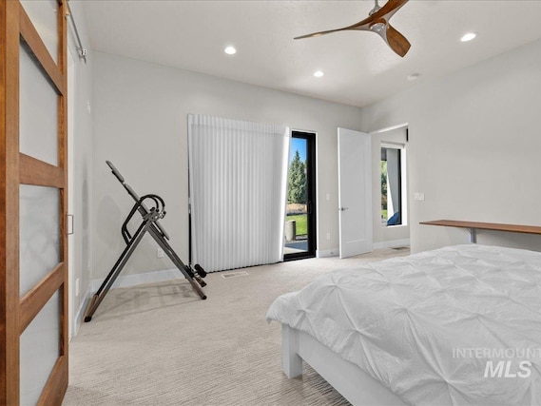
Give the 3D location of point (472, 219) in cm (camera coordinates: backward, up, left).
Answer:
(-394, -22, -281)

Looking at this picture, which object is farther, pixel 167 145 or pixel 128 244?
pixel 167 145

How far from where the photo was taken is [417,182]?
4653mm

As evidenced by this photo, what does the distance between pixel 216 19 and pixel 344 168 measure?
3.27 metres

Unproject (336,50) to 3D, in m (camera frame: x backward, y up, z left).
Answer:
(-3.52, 1.91, -0.82)

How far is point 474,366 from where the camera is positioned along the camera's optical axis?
2.84 feet

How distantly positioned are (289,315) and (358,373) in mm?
472

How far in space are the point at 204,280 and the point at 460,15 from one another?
163 inches

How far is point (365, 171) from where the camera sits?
5608mm

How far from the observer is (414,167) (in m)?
4.71

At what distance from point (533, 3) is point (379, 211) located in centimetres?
400

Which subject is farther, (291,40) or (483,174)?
(483,174)

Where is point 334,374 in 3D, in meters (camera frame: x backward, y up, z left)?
(-1.40, -0.85, -0.32)

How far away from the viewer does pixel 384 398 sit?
114 centimetres

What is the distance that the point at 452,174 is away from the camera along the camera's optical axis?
4.18 m

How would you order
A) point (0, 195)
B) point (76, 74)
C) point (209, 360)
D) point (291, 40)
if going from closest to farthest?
point (0, 195), point (209, 360), point (76, 74), point (291, 40)

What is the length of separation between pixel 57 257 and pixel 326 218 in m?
4.38

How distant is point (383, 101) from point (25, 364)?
579cm

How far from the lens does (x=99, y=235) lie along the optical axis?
3405 millimetres

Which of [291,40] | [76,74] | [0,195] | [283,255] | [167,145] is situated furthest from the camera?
[283,255]

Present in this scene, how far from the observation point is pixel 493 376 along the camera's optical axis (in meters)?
0.82

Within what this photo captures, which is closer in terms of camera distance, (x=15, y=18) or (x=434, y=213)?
(x=15, y=18)

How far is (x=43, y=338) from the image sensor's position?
128cm
